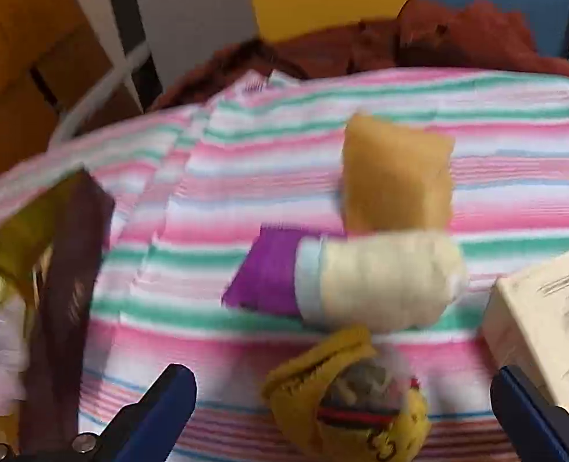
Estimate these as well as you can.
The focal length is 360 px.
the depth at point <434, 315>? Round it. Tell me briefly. Maybe 14 centimeters.
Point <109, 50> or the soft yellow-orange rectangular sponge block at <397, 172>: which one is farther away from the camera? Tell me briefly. That's point <109, 50>.
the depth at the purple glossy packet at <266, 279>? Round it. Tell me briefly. About 18 centimeters.
